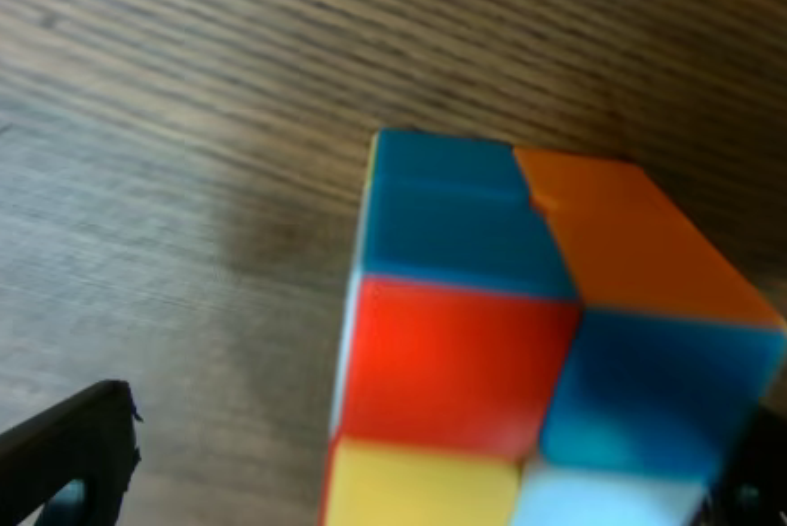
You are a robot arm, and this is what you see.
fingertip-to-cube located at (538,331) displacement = right 15 mm, up 31 mm, back 19 mm
